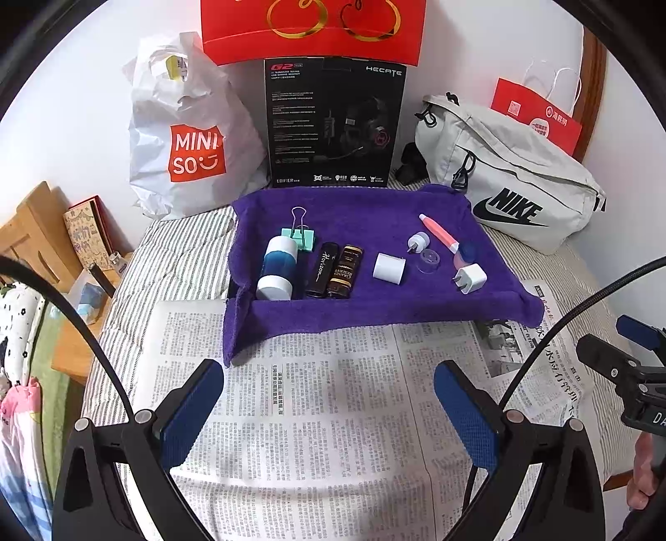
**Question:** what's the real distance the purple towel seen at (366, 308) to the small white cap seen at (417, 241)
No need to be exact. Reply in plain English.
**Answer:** That's roughly 13 centimetres.

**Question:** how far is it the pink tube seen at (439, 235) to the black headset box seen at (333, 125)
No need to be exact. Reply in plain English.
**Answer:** About 24 centimetres, straight-line.

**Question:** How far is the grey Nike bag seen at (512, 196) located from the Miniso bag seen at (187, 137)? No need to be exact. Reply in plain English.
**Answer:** I'd say 49 centimetres.

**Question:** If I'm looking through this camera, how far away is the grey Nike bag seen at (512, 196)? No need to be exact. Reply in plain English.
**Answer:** About 31 centimetres.

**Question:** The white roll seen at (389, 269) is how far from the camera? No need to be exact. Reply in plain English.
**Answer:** Estimated at 27 centimetres.

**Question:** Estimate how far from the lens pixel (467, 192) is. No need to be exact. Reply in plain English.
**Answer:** 35 centimetres, roughly.

